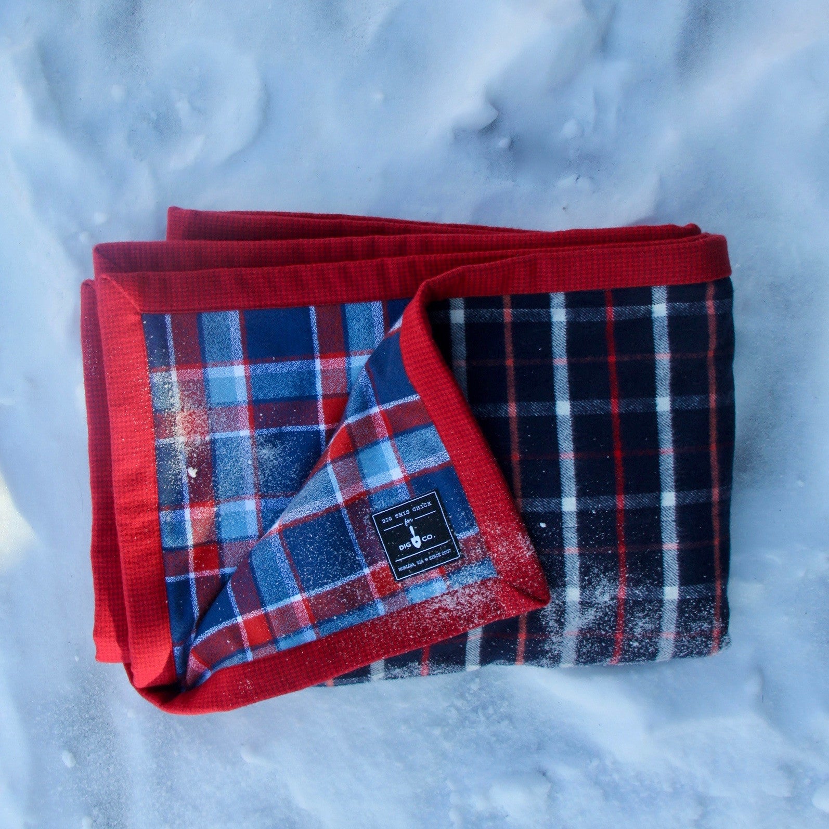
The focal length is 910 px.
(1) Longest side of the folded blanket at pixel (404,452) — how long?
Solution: approx. 51.1cm
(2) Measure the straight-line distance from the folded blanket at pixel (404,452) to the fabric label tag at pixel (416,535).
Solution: approx. 6.5cm
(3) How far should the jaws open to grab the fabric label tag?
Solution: approx. 5.3cm
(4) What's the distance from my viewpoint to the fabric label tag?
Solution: approx. 70.3cm
